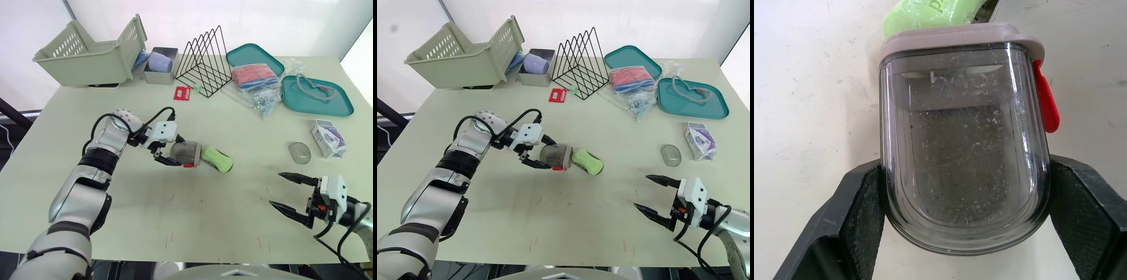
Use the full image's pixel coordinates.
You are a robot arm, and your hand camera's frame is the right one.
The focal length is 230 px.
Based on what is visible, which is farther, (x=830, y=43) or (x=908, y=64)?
(x=830, y=43)

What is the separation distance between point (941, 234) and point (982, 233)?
1.5cm

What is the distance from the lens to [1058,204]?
83mm

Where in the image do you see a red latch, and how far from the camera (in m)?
(1046,99), 0.096 m

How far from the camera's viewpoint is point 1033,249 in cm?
9.8

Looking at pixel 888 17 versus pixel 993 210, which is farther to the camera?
pixel 888 17

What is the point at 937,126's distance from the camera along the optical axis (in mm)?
87

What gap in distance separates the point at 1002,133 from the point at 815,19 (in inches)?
6.13

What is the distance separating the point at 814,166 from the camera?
12.3cm

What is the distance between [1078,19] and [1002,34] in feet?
0.282

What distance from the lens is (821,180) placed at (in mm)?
120

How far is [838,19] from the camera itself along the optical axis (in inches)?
6.17

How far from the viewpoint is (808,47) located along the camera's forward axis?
5.94 inches

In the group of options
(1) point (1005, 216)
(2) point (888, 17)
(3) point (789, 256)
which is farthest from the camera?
(2) point (888, 17)

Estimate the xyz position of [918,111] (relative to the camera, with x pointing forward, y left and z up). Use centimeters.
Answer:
(8.9, 0.9, 1.1)

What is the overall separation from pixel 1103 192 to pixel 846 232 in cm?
7.1

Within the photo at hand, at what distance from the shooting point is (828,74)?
0.467 feet

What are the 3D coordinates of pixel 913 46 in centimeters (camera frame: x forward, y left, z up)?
(9.1, 1.1, 3.7)
